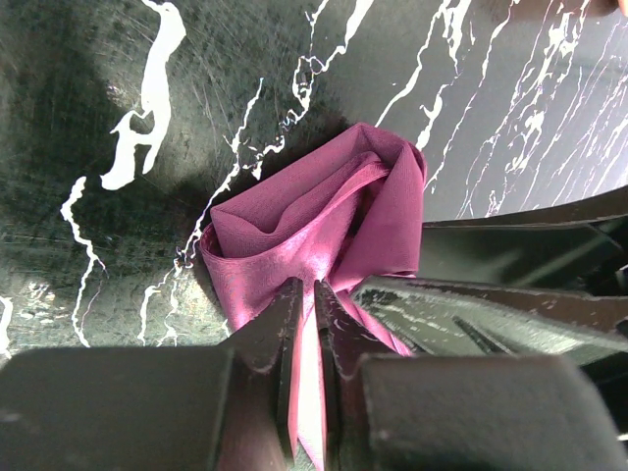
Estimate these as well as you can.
[request] Pixel x=540, y=63 and pixel x=208, y=53: which is further from the camera? Format: JSON
[reply] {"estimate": "pixel x=540, y=63"}
[request] Taking pixel x=265, y=233 as the closer one, how much farther is pixel x=513, y=155? Measure in cm. Format: JSON
[reply] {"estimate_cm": 12}
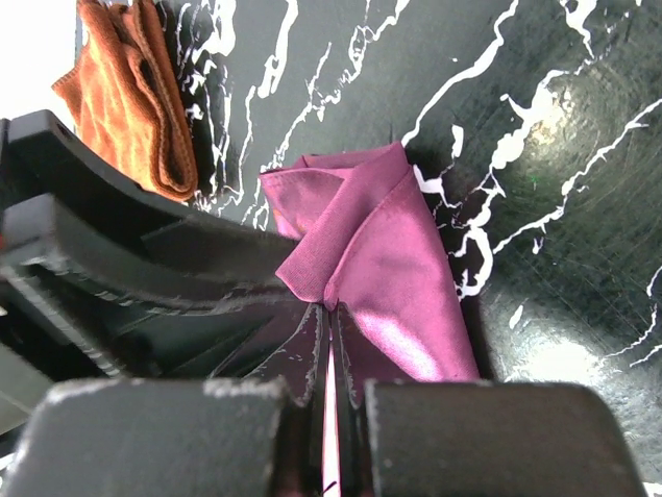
[request] Pixel x=620, y=23 and pixel x=187, y=202: which is further from the camera? Format: JSON
[reply] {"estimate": "pixel x=187, y=202"}
[request] Taking pixel x=596, y=325 as the closer one, how much farther is pixel x=148, y=193? Measure in cm. Format: JSON
[reply] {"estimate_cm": 3}
